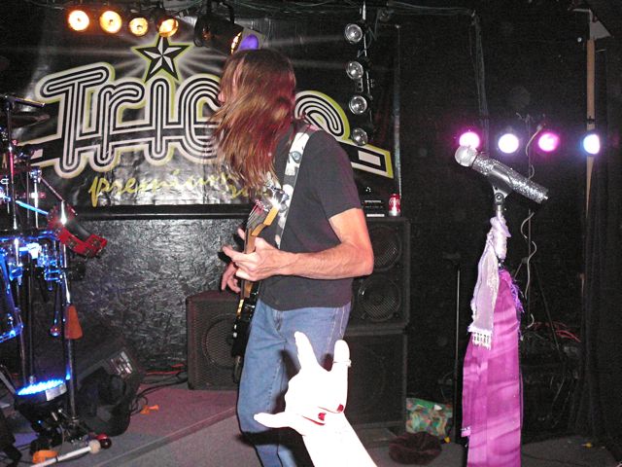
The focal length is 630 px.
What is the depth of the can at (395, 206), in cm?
338.0
